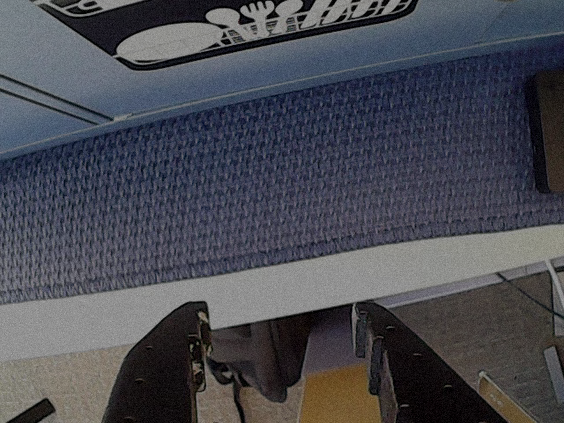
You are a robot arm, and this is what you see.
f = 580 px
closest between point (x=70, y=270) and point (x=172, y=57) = point (x=172, y=57)
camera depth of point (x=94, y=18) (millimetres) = 142
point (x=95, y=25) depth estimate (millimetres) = 147
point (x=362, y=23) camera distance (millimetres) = 182
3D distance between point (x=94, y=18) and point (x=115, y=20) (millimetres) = 6
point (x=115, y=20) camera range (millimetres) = 146
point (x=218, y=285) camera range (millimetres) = 273
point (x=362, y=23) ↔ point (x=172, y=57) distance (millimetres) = 62
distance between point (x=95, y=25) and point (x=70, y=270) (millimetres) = 147
